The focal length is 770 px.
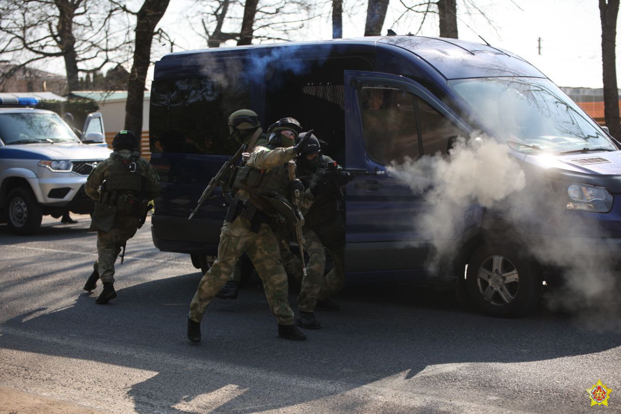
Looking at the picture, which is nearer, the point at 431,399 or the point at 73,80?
the point at 431,399

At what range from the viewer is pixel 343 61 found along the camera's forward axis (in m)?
7.39

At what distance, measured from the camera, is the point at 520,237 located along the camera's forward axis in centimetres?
593

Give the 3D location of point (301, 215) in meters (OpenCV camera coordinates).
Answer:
(-0.07, 0.06, 5.81)

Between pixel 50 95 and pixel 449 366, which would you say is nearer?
pixel 449 366

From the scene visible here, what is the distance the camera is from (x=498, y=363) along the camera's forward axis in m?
5.06

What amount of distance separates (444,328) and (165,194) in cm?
329

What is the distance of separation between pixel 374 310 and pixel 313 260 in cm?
95

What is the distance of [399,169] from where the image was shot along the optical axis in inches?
254

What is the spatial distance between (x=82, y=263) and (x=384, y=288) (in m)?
4.14

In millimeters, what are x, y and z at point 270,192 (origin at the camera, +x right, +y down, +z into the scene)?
(-294, -105, 5695)

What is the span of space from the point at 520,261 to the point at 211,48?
3.76 m

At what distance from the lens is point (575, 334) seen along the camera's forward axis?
5684 millimetres

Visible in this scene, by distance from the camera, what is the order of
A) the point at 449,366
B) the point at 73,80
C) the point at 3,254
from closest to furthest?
the point at 449,366 < the point at 3,254 < the point at 73,80

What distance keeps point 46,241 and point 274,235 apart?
7.36 metres

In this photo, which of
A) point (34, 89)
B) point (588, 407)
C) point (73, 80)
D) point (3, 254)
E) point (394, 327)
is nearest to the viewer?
point (588, 407)

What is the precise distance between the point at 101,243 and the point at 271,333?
2.33 m

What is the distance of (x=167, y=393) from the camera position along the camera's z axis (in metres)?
4.68

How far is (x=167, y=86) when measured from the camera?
7992mm

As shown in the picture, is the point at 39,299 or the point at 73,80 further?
the point at 73,80

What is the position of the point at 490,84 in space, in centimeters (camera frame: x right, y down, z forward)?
(155, -105, 661)

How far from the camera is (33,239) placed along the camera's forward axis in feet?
41.0

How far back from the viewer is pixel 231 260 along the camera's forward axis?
225 inches
